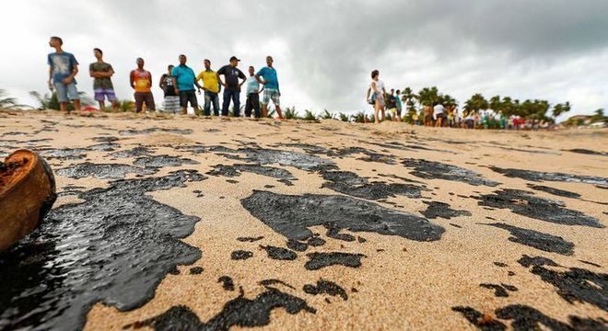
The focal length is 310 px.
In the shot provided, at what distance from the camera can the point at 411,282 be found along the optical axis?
102 cm

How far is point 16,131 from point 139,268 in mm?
3761

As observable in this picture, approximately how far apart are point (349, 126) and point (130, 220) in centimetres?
613

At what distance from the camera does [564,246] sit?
134 centimetres

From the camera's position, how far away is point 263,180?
217cm

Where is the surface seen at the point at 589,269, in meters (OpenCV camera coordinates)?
(1.03, 0.38, 1.13)

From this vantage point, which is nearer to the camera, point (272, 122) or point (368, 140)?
point (368, 140)

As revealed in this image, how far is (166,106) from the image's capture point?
22.9ft

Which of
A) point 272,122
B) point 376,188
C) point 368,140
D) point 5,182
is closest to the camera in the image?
point 5,182

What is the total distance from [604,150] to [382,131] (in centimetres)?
407

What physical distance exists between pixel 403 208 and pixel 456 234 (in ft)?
1.28

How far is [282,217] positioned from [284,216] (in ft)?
0.05

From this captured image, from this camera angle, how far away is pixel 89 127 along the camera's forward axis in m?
4.05

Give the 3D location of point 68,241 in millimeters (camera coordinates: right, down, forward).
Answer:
(-865, 279, 1153)

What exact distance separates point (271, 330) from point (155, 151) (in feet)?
7.96

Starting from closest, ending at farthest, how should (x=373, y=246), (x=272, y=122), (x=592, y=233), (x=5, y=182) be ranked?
(x=5, y=182) < (x=373, y=246) < (x=592, y=233) < (x=272, y=122)

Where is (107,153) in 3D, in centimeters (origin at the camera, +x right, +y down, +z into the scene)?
(-167, -11, 266)

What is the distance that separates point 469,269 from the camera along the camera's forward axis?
1.11 m

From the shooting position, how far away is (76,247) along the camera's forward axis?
1.12m

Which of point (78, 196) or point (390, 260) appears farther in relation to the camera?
point (78, 196)

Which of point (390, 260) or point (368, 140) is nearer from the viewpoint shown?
point (390, 260)

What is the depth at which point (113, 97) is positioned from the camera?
6488 mm

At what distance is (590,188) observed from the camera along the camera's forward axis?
2557 mm
